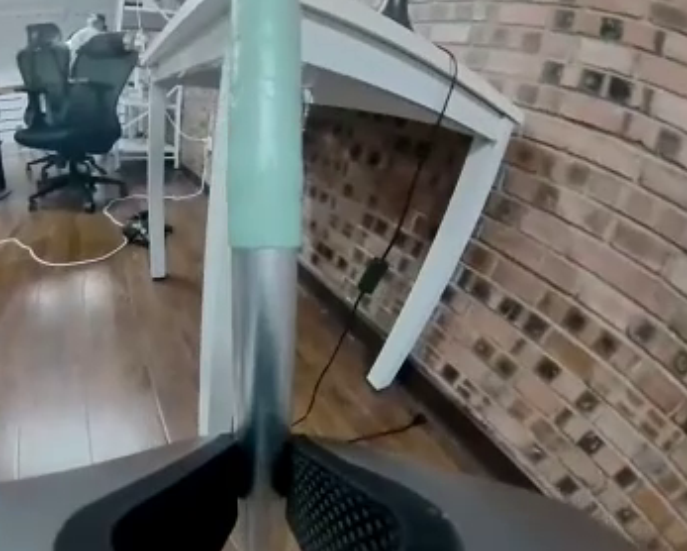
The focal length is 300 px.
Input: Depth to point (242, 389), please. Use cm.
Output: 9.5 cm from the camera.
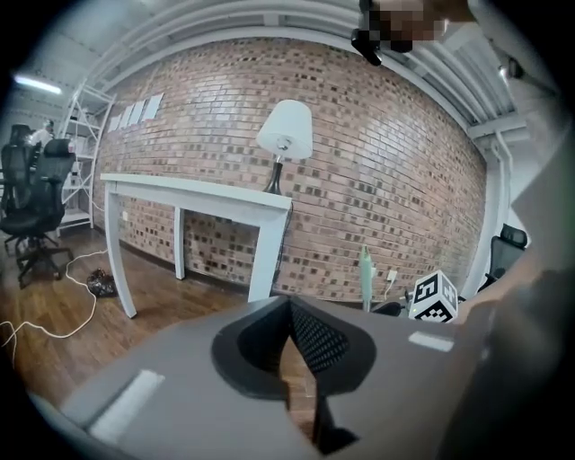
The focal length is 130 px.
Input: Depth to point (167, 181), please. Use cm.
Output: 25.3 cm from the camera.
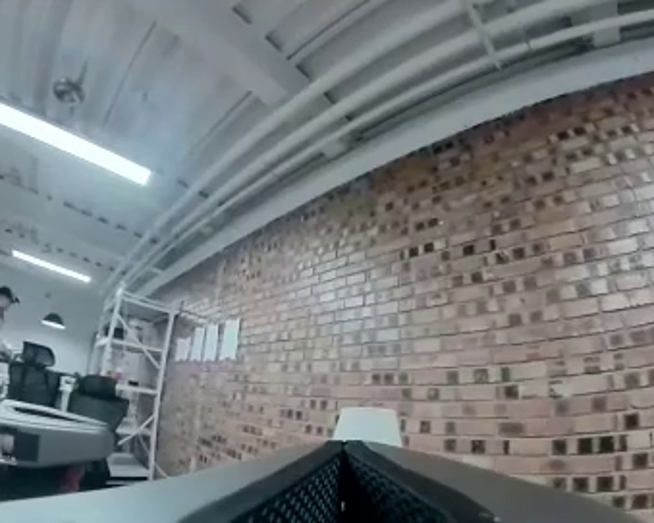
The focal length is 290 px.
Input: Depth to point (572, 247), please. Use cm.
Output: 82.7 cm from the camera.
